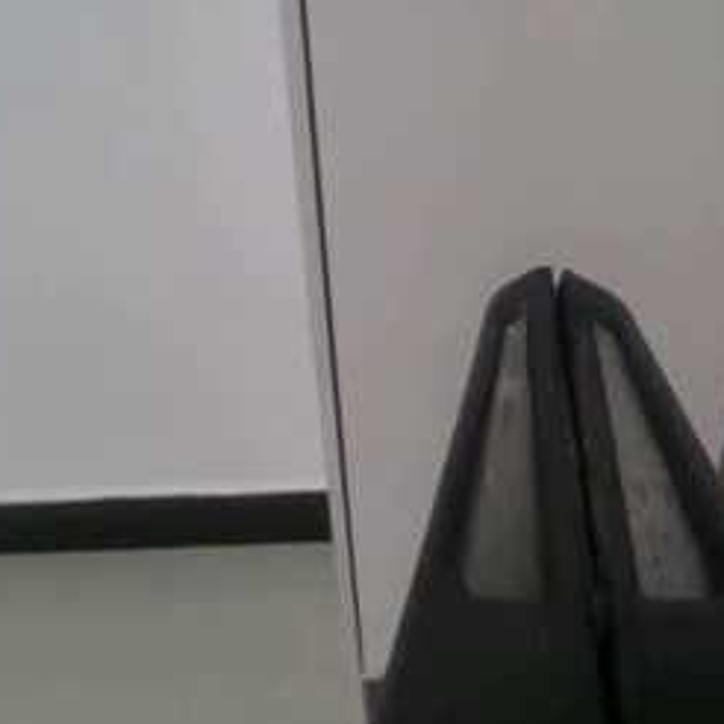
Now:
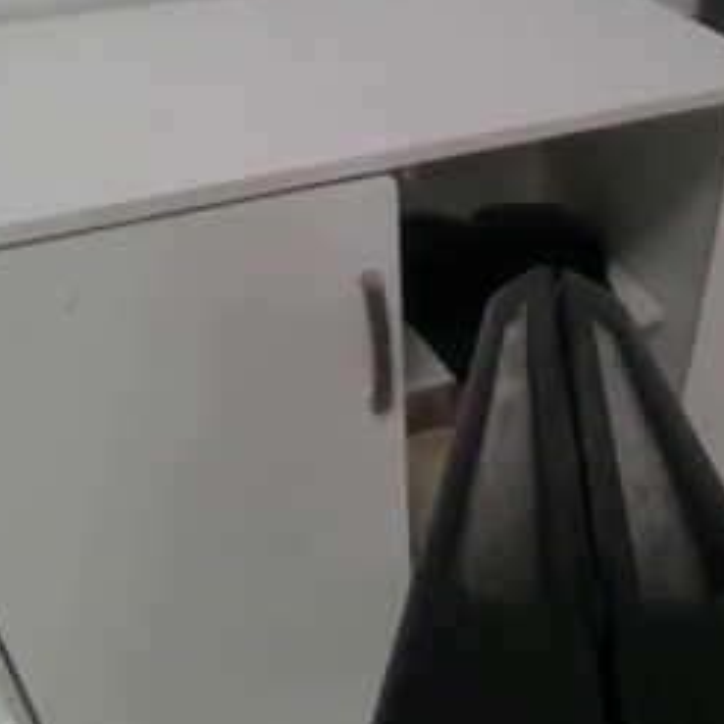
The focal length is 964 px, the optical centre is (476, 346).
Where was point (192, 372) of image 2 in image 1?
out of view
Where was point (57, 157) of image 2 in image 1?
out of view
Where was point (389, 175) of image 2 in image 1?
out of view
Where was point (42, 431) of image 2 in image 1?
[446, 11]
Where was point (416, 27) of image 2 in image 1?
out of view
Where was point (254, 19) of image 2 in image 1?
out of view
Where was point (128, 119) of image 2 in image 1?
out of view
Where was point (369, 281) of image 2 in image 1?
out of view
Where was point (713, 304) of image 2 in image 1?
out of view
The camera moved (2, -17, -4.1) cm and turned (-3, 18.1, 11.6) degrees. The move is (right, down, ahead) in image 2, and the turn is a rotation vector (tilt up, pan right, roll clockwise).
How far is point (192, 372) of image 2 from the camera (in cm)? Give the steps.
Match in image 1: out of view, so can't triangulate
Depth ≈ 41.0 cm
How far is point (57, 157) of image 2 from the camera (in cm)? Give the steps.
Match in image 1: out of view, so can't triangulate
Depth ≈ 37.0 cm
